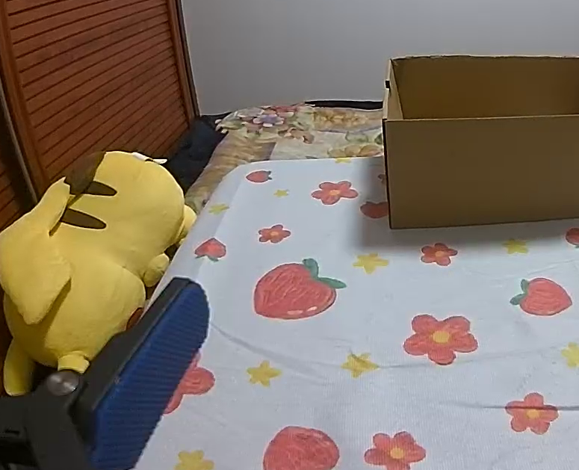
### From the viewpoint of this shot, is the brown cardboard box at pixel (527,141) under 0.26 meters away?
Nope.

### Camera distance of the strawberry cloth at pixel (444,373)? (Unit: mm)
309 millimeters.

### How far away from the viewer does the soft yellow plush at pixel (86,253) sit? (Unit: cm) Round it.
67 centimeters.

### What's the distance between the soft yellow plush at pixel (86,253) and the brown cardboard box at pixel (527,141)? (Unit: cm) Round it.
62 centimeters.

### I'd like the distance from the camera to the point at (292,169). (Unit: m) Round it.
0.62 meters.

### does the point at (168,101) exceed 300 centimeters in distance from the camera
Nope.

